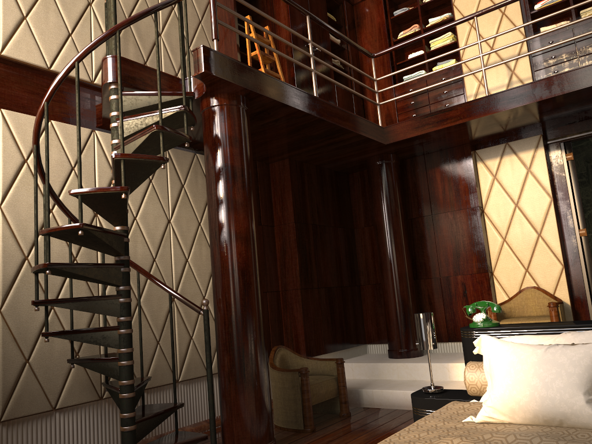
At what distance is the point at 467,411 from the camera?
2.06m

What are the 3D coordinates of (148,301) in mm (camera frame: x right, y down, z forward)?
(-1036, 557, 3595)

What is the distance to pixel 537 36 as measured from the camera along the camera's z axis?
12.9 ft

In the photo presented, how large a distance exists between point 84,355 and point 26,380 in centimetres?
36

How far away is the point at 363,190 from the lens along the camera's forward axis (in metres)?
5.49

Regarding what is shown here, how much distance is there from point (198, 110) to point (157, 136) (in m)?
0.79

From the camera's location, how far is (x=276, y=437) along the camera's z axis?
3389mm

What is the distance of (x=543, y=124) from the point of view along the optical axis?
14.6 feet

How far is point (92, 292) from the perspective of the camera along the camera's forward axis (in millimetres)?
3288

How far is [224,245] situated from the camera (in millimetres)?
3090

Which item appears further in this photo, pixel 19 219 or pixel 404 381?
pixel 404 381

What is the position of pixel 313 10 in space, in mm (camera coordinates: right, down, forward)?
(174, -2150, 5217)

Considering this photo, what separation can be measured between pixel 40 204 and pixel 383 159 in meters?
3.07

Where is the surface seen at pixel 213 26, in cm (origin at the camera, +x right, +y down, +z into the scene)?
(-50, -118, 310)

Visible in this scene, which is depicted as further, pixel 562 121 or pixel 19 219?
pixel 562 121

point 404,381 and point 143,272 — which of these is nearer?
point 143,272

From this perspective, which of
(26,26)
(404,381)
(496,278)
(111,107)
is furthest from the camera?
(496,278)

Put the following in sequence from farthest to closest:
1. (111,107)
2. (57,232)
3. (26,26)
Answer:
(26,26)
(111,107)
(57,232)

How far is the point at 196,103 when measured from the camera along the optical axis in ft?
10.9

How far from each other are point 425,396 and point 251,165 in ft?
5.60

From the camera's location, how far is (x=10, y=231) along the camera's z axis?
2.94 m

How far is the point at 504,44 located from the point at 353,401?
138 inches

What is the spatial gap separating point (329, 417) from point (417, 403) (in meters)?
1.52
